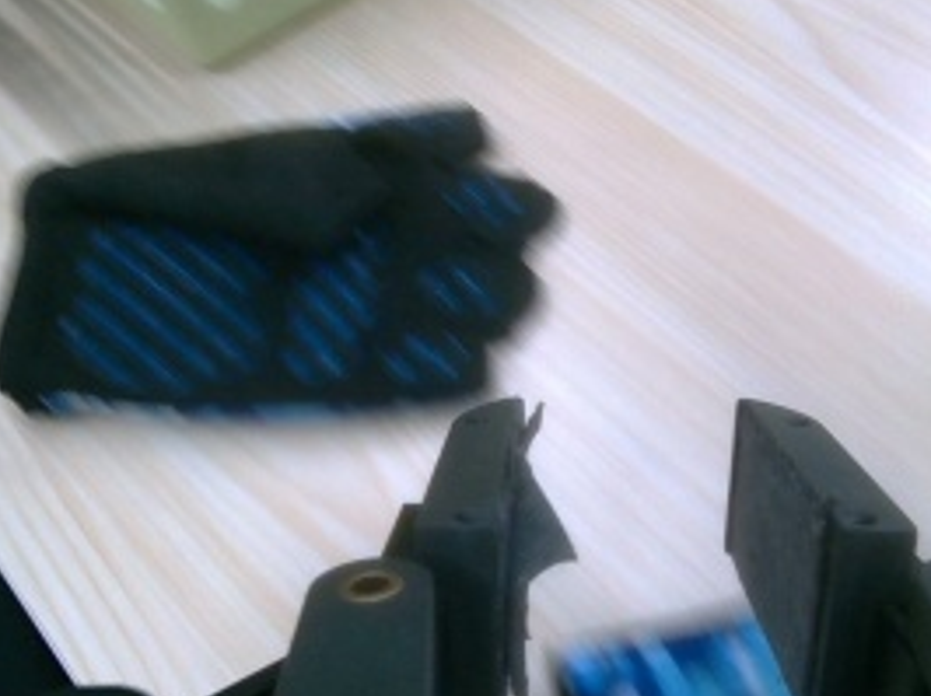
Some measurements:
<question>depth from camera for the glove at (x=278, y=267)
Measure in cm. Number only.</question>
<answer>17.7</answer>
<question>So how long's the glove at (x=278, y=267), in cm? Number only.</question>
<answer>11.7</answer>
